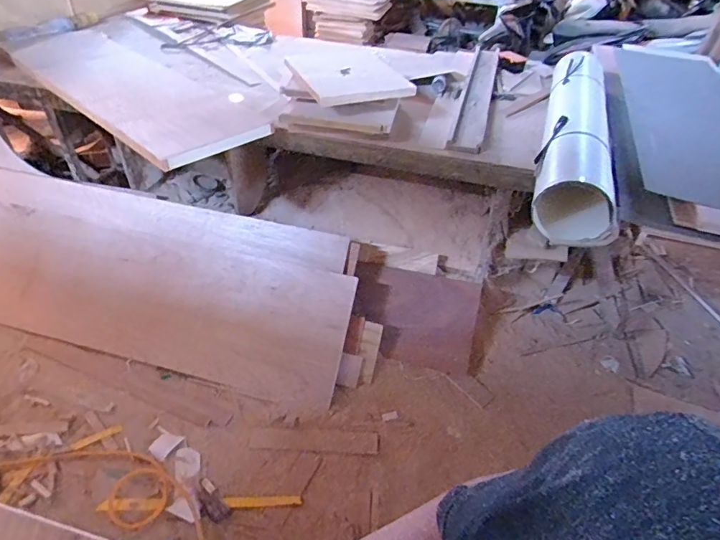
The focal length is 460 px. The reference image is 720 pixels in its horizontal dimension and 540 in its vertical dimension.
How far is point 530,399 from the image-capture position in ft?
6.020

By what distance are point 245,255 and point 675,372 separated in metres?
1.961

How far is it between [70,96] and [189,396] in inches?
50.39

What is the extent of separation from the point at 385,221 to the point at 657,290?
156.4cm

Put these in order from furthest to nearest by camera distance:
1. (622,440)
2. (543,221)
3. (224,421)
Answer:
(224,421), (543,221), (622,440)

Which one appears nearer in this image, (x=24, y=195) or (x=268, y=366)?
(x=268, y=366)

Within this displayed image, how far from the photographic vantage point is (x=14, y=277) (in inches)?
76.34

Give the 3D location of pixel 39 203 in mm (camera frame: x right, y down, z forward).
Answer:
(-1402, -292, 2046)

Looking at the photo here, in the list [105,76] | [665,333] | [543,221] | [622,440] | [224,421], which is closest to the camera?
[622,440]

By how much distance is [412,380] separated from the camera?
1806 millimetres

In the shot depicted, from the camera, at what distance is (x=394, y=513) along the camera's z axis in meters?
1.479

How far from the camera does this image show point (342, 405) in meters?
1.718

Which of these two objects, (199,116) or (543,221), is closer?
(543,221)

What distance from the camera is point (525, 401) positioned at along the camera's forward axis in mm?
1822

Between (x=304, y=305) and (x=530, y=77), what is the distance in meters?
1.671

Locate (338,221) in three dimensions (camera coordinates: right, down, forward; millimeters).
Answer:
(-94, -214, 2058)

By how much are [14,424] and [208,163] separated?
1362 millimetres

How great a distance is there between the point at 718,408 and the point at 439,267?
1349 millimetres

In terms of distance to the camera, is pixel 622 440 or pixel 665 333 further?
pixel 665 333

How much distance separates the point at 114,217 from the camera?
204.4cm

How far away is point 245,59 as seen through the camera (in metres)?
2.494

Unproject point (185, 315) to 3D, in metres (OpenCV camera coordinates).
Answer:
(-0.662, 0.175, 1.768)

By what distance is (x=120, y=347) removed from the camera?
1.892 meters
